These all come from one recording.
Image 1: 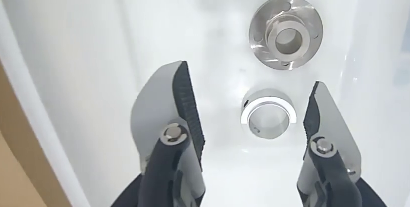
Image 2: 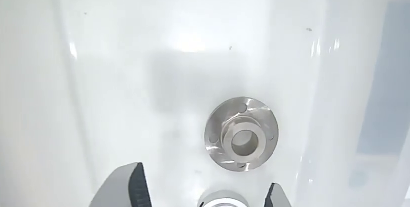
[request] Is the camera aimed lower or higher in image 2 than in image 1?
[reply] Higher
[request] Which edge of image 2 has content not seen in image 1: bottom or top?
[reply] Top
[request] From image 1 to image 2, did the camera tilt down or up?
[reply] Up
